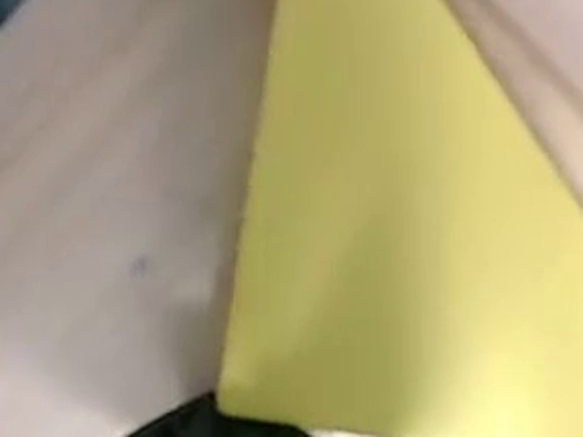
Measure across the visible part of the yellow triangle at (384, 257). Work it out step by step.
Physical size ≈ 4.6 cm
Endpoints: (222, 366), (543, 152)
Size in the image = √((543 − 222)² + (366 − 152)²) = 386 px
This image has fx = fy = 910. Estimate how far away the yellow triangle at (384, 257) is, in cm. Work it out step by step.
Depth = focal length × physical size ÷ size in the image = 910 × 4.6 ÷ 386 = 10.8 cm
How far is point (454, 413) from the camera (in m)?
0.112
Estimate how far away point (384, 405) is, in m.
0.111
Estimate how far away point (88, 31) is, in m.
0.107
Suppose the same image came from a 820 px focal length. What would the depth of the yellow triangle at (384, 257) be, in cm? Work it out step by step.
Depth = focal length × physical size ÷ size in the image = 820 × 4.6 ÷ 386 = 9.8 cm
